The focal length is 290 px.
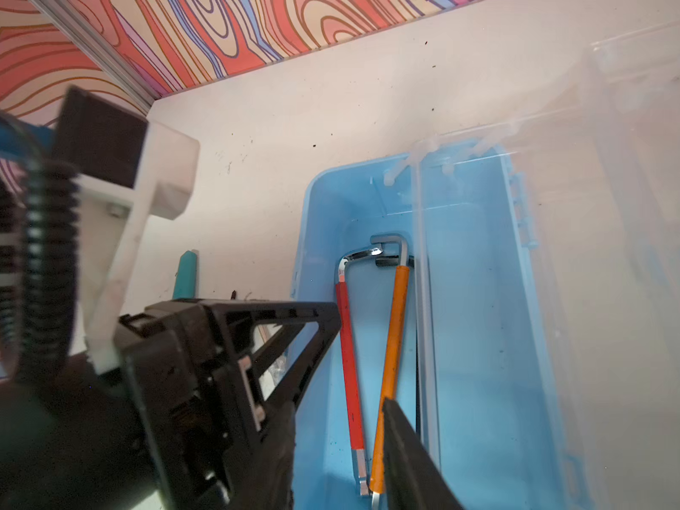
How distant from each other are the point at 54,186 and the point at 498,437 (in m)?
0.253

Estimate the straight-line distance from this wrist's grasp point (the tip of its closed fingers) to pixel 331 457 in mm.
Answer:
166

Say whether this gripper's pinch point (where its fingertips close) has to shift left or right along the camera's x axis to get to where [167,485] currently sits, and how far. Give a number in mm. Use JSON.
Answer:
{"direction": "left", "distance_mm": 46}

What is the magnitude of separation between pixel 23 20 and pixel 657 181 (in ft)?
2.925

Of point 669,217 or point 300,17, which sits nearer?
point 669,217

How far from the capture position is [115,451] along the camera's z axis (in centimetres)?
8.8

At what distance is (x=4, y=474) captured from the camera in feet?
0.241

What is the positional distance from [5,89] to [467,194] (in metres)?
0.733

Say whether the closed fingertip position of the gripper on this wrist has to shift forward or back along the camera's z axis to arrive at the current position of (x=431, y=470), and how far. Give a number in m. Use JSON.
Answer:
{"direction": "back", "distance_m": 0.029}

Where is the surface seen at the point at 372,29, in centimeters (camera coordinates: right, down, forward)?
(5.1, -33.9, 46.0)

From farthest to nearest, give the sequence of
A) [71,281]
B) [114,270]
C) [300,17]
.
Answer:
[300,17]
[114,270]
[71,281]

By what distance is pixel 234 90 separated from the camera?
51.9 centimetres

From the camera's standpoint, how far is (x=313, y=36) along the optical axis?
0.487 meters

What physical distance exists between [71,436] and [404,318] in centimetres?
20.6

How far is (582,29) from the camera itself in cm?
29.8

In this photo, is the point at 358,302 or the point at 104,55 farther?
the point at 104,55

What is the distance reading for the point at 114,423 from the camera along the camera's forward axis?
89mm

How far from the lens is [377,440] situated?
21.3 centimetres

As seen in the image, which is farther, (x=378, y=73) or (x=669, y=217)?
(x=378, y=73)

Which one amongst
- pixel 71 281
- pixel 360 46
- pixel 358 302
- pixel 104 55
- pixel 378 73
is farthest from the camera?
pixel 104 55

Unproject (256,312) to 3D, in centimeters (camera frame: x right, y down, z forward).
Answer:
(-3.6, 2.3, 12.3)

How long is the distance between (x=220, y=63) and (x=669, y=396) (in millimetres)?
731

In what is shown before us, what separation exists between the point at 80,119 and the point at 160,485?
115 millimetres

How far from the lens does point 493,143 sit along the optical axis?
19.2 cm

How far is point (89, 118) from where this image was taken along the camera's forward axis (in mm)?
99

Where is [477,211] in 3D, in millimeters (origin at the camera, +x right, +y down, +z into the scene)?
(124, -37, 260)

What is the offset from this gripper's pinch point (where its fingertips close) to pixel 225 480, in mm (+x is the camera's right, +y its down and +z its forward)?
(-37, 23, 4)
